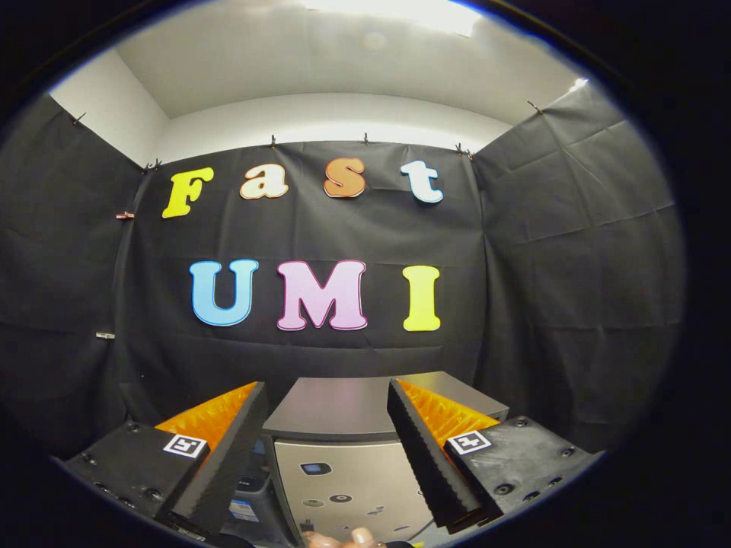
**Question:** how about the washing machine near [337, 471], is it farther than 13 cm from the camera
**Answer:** Yep

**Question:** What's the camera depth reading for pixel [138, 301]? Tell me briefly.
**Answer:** The range from the camera to pixel [138, 301] is 85.2 cm.

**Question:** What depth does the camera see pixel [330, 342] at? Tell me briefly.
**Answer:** The depth of pixel [330, 342] is 92.8 cm.

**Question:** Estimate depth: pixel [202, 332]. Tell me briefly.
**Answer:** Along the camera's viewing axis, pixel [202, 332] is 87.8 cm out.

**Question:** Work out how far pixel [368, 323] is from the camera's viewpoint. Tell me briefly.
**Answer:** Pixel [368, 323] appears at a camera distance of 96.0 cm.

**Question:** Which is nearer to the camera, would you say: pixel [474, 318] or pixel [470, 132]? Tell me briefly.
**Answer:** Out of pixel [474, 318] and pixel [470, 132], closest to the camera is pixel [474, 318].

